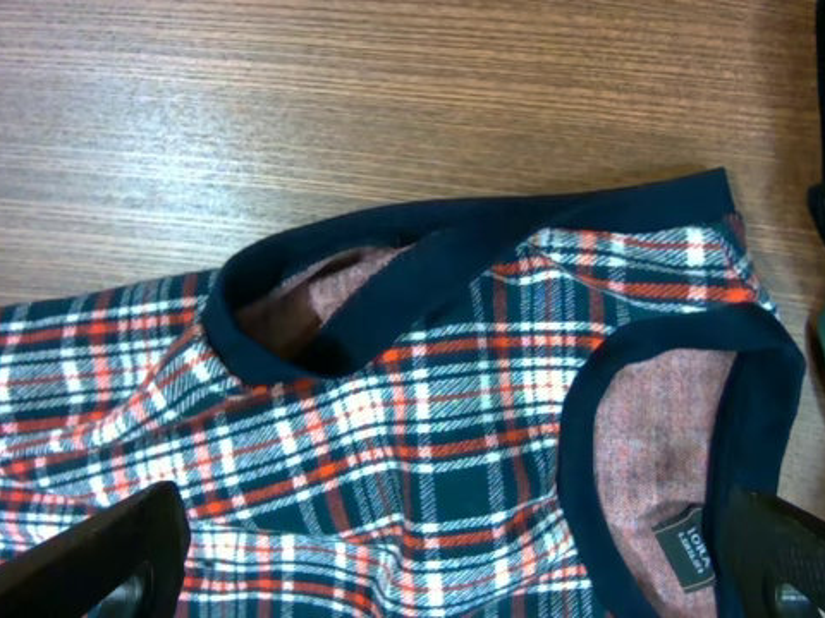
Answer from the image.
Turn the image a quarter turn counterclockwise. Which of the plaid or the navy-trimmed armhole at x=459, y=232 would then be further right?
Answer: the plaid
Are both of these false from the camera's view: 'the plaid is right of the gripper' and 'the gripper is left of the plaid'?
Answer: yes
